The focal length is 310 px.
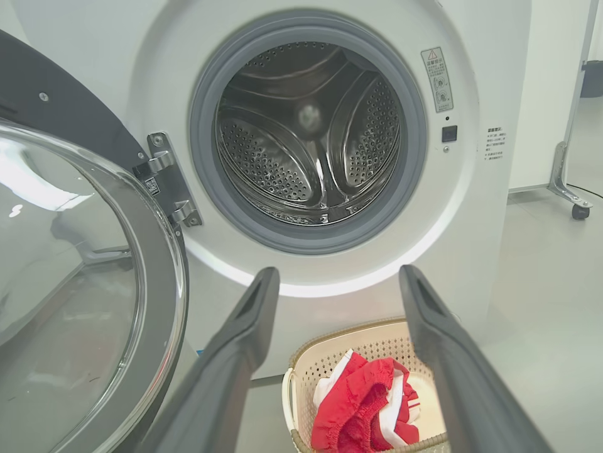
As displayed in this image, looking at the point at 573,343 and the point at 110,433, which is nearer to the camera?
the point at 110,433

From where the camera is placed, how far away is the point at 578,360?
0.534 m

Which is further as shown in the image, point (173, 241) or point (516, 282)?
point (516, 282)

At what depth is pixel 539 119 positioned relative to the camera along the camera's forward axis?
0.928 m

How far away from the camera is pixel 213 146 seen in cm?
42.4

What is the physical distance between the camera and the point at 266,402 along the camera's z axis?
1.994ft

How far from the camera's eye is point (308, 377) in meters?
0.528

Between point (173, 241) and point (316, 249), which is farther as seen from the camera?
point (316, 249)

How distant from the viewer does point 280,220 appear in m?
0.520

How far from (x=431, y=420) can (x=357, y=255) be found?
306 mm

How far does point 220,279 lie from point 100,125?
0.883 ft

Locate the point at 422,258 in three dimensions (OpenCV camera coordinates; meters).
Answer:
(0.197, 0.055, 0.482)

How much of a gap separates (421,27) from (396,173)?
7.46 inches

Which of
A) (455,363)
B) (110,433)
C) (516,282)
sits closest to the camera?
(455,363)

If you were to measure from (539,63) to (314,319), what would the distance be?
1.012 metres

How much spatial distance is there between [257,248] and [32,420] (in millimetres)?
314

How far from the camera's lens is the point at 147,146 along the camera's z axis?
0.415 metres

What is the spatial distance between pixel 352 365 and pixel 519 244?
71.4cm

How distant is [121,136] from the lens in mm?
346

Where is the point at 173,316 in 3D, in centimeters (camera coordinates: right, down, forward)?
(-12.7, 9.0, 32.0)

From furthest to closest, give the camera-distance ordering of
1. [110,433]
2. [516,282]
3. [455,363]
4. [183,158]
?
[516,282]
[183,158]
[110,433]
[455,363]

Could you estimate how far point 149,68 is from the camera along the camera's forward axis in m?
0.366

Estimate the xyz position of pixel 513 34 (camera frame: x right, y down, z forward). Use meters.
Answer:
(0.249, -0.227, 0.327)
